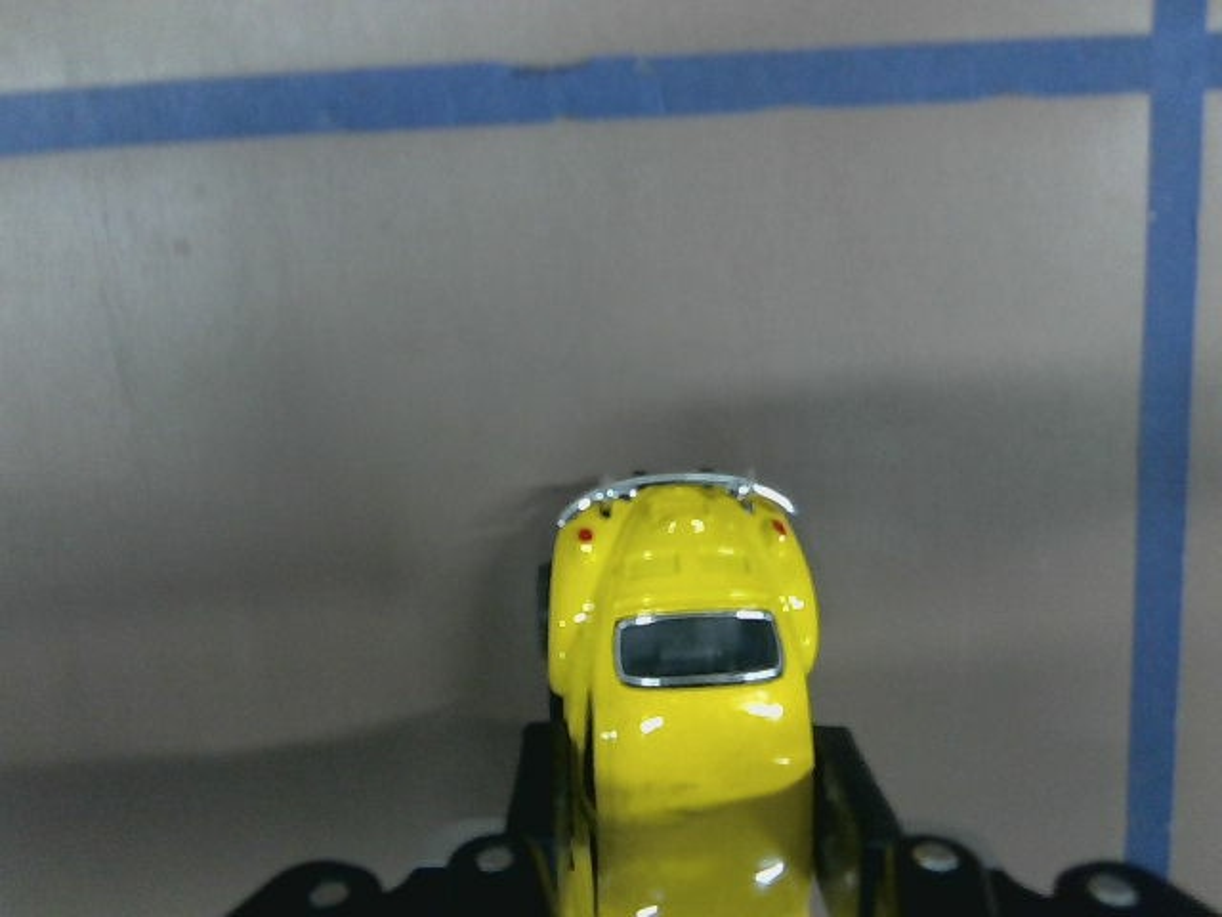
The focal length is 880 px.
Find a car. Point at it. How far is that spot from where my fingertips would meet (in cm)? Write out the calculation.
Where the fingertips would meet: pixel (684, 778), depth ≈ 16.0 cm
Car: pixel (680, 591), depth ≈ 14.1 cm
Ahead = object depth − fingertip depth = 14.1 − 16.0 = -1.9 cm
Right of the fingertips ≈ -0.2 cm
Down from the fingertips ≈ -3.7 cm
Straight-line distance = √(ahead² + right² + down²) = √((-1.9)² + (-0.2)² + (-3.7)²) = 4.2 cm
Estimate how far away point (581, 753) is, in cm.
14.1
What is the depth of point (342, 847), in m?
0.180
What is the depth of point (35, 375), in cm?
16.1
